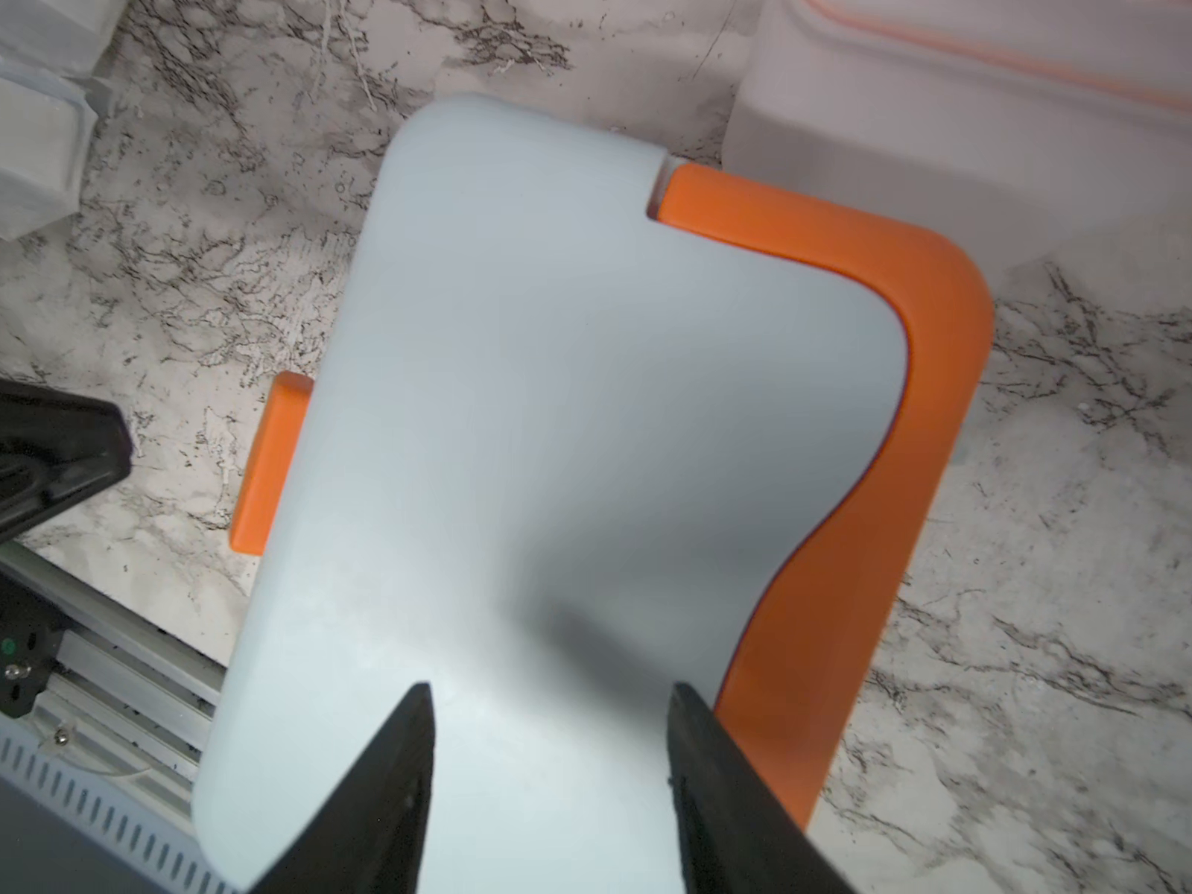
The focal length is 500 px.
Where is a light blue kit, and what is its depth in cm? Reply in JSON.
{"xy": [553, 425], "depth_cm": 12.0}
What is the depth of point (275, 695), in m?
0.133
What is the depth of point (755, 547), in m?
0.113
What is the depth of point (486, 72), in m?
0.292
